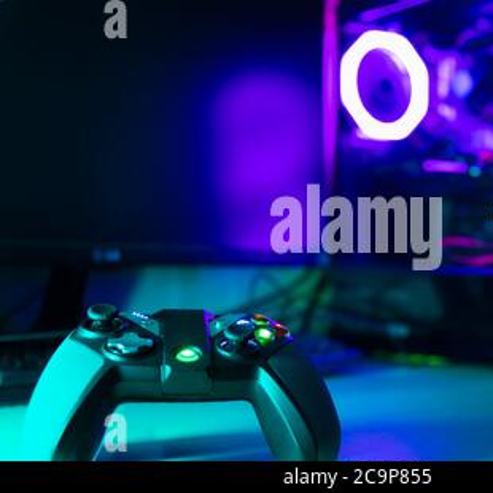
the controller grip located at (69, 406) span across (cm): 3.8
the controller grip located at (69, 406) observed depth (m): 0.572
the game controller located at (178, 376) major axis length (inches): 5.7
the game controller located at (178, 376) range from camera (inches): 22.8
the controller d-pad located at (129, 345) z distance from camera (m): 0.580
